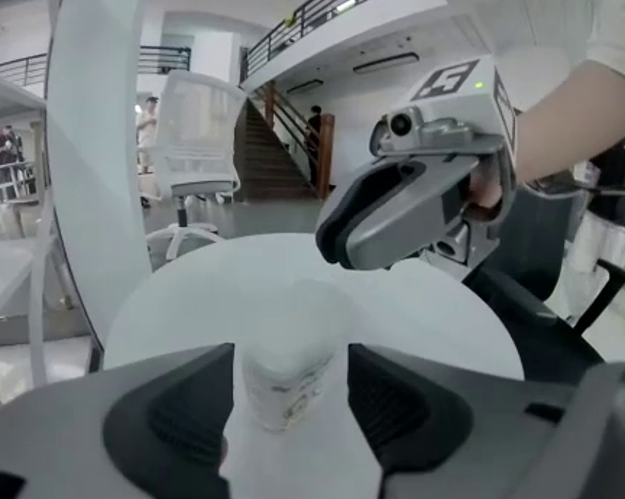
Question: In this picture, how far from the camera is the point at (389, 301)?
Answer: 30.1 centimeters.

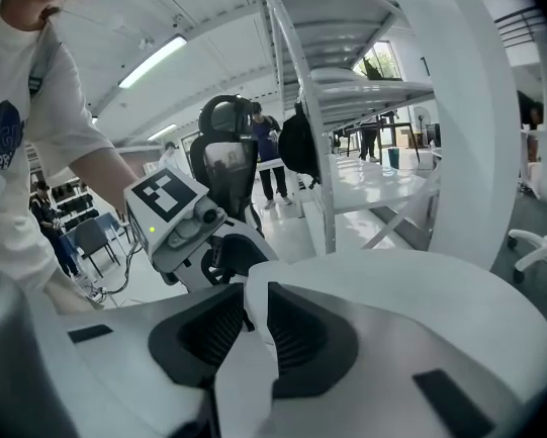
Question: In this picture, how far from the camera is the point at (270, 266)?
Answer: 17.8 centimeters.

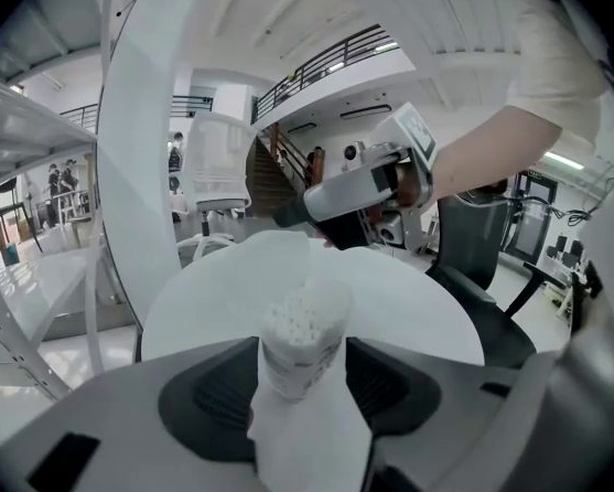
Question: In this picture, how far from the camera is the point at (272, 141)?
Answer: 420.4 centimeters.

